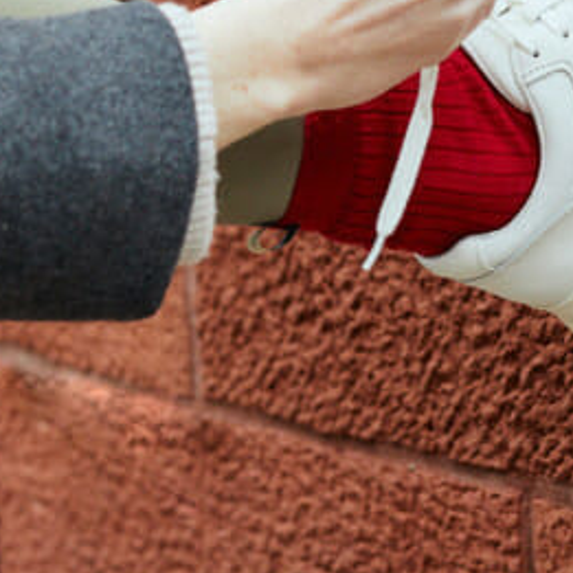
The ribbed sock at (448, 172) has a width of 3.1 inches.
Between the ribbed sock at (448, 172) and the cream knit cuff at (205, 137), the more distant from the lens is the ribbed sock.
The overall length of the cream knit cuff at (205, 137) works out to 3.7 inches.
